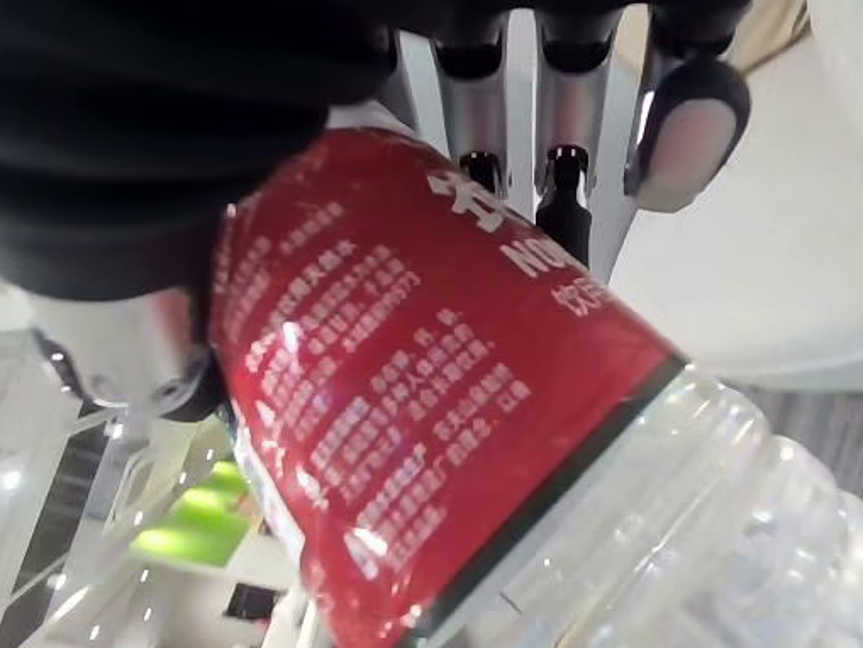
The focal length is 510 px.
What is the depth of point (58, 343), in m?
0.071
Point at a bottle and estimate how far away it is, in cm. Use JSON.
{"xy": [514, 497], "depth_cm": 5.7}
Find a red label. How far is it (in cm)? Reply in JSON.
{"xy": [424, 357], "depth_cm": 6.4}
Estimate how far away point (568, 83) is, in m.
0.111
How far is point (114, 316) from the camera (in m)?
0.068
